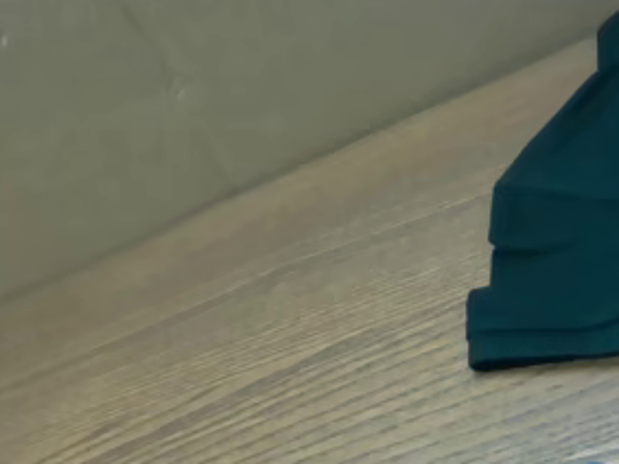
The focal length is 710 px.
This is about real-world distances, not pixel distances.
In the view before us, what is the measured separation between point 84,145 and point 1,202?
103 mm

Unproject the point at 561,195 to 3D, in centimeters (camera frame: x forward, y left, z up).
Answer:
(41.2, -13.7, 2.0)

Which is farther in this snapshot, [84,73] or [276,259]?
[84,73]

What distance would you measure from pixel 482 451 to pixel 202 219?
380 mm

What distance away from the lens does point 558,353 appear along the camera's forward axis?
32.6 cm

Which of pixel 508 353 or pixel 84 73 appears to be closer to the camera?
pixel 508 353

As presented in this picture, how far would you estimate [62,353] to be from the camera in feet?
1.770

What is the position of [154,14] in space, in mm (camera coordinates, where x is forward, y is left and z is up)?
(547, 122, 171)

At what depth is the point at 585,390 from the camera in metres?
0.310

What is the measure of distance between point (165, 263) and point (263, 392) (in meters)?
0.225

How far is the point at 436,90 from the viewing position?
0.608 meters

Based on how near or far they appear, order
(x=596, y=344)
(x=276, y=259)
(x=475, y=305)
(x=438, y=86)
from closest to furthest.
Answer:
(x=596, y=344) < (x=475, y=305) < (x=276, y=259) < (x=438, y=86)

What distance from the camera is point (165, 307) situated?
0.527 meters

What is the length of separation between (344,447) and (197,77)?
1.147ft

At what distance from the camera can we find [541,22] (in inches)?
23.03

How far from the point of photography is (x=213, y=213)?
0.632m

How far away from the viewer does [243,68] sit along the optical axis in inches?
22.81

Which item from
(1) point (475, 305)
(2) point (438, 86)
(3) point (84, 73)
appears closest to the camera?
(1) point (475, 305)

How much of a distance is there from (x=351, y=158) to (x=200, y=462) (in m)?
0.304

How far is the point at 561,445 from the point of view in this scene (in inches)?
11.51

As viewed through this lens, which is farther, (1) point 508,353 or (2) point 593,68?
(2) point 593,68

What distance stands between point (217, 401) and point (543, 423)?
182 mm

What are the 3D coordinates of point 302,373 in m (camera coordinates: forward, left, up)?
(0.396, 0.005, -0.078)
